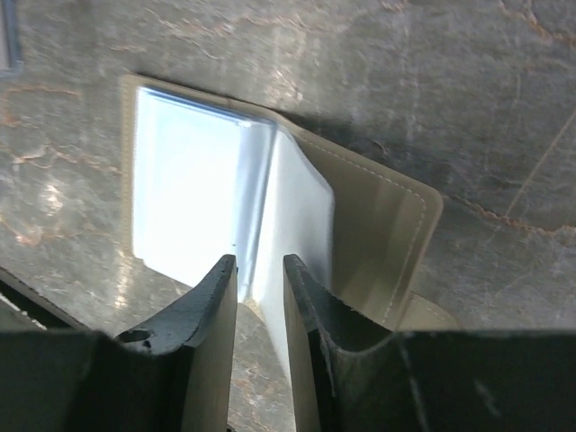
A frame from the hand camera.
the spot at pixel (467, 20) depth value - 129mm
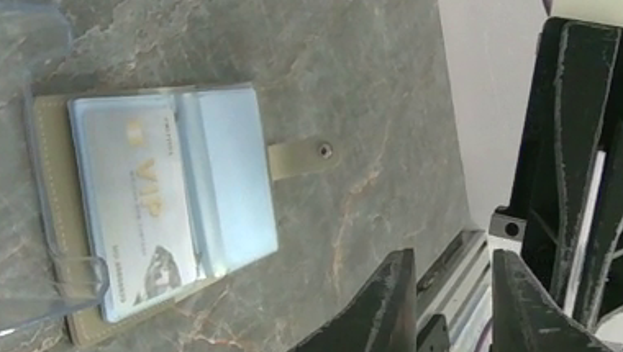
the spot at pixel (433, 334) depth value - 659mm
